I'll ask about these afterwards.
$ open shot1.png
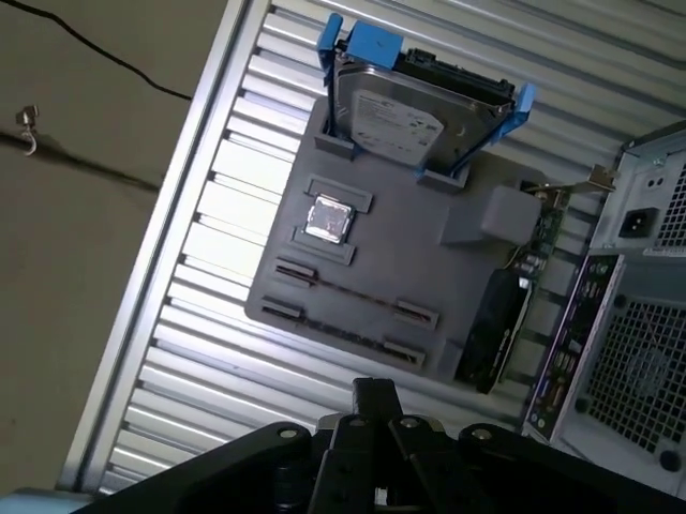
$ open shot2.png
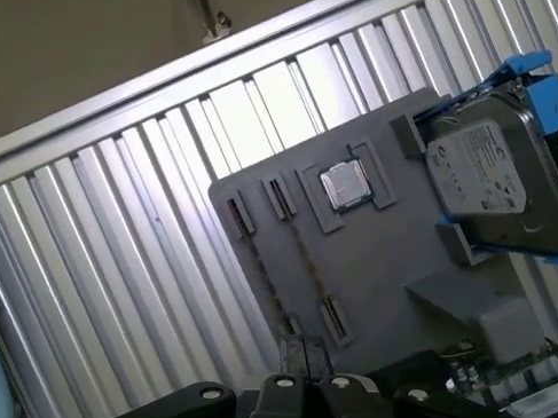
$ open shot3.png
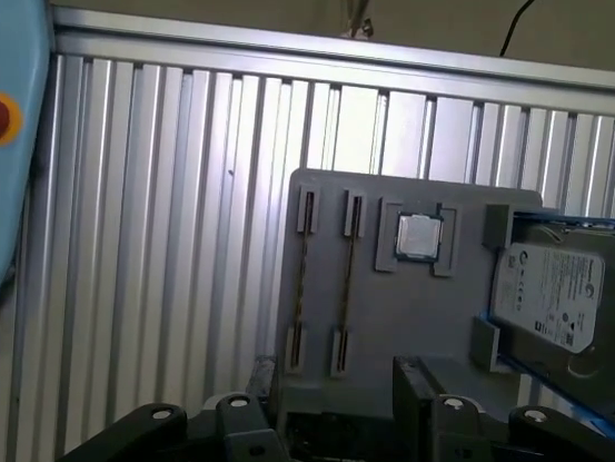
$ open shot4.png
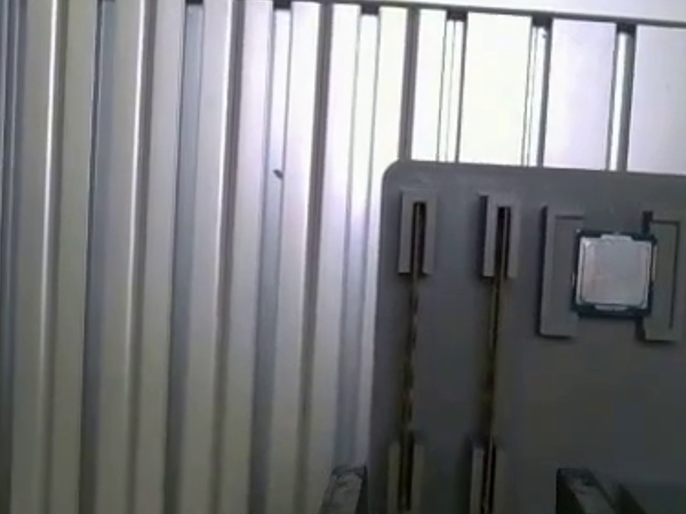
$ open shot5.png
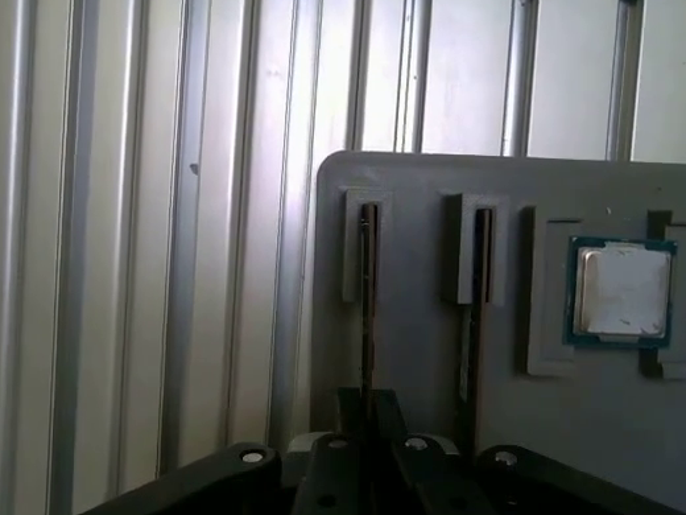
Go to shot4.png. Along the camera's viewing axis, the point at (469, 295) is 325 mm out.
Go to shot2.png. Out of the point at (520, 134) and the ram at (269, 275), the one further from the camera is the ram at (269, 275).
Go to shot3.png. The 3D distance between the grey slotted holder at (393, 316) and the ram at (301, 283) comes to 80 mm.
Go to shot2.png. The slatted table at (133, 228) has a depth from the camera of 373 mm.
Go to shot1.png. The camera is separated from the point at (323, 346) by 377 mm.
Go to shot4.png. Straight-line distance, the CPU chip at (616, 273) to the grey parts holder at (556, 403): 66 mm.
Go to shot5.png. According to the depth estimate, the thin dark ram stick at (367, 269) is 174 mm from the camera.
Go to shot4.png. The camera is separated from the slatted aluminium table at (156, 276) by 341 mm.
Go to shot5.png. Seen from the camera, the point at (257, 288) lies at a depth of 191 mm.
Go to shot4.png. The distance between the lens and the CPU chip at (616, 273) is 309 mm.
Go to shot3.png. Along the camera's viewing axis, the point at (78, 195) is 352 mm out.
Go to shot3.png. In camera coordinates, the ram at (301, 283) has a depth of 353 mm.
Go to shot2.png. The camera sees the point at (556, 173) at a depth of 230 mm.
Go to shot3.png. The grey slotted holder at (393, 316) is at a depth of 359 mm.
